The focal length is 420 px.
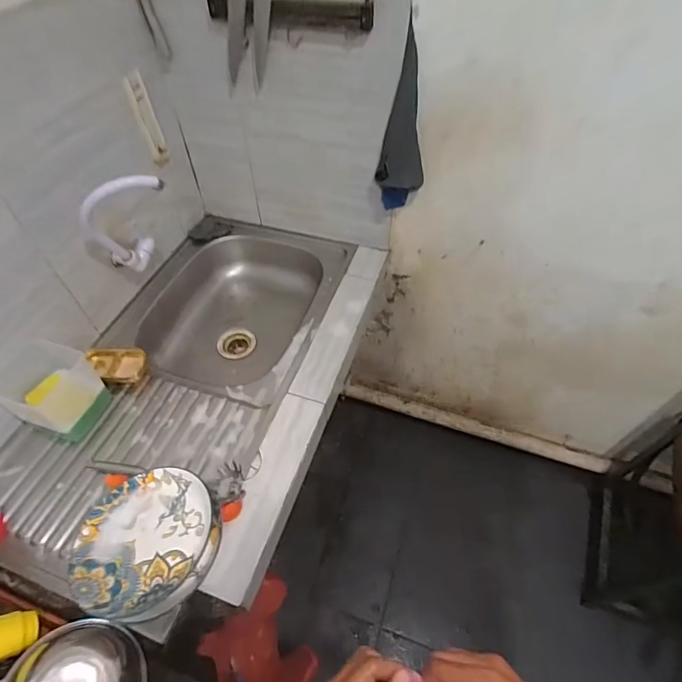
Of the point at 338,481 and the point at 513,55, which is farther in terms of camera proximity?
the point at 338,481

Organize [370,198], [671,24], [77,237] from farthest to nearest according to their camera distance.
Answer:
[370,198]
[77,237]
[671,24]

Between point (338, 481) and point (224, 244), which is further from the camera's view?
point (338, 481)

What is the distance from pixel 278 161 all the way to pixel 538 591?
1.49 meters

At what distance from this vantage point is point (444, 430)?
1.62 meters

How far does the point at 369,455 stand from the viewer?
1.61m

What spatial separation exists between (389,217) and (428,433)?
0.88 meters

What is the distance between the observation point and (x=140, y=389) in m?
0.91

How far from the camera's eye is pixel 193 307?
1.19 metres

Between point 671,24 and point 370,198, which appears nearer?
point 671,24

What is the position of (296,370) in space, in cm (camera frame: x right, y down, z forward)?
(-10.2, 6.8, 93.7)

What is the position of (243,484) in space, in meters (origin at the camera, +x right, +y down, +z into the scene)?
(-0.181, 0.266, 0.761)

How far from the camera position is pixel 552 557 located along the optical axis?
53.00 inches

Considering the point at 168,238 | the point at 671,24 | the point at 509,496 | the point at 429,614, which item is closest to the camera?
the point at 671,24

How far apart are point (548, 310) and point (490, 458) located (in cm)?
63.1

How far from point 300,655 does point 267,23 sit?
1.27m

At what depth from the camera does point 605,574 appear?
4.241ft

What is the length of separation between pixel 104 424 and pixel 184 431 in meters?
0.17

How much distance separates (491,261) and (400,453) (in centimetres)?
82.4

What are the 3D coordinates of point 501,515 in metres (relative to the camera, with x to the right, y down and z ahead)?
(0.546, 0.597, 1.425)

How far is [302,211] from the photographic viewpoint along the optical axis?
1220 mm

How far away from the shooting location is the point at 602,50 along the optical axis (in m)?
0.78

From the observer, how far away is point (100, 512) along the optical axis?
682 millimetres
